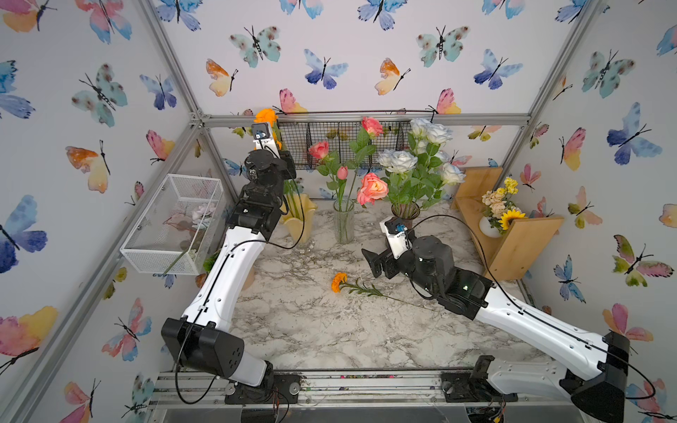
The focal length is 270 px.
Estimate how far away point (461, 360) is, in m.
0.808
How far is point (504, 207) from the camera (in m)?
0.892
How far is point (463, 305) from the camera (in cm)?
49.5
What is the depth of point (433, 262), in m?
0.503
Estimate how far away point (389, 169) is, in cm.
78.1
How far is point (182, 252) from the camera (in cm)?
59.6
